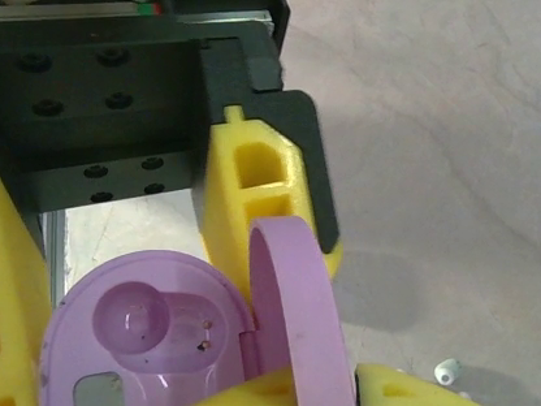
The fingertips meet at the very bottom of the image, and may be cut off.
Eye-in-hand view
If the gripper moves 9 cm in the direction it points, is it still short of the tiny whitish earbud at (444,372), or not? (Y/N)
Y.
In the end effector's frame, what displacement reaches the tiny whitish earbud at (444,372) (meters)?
Right: 0.082 m, down: 0.201 m and forward: 0.206 m.
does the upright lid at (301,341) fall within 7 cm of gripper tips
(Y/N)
Y.
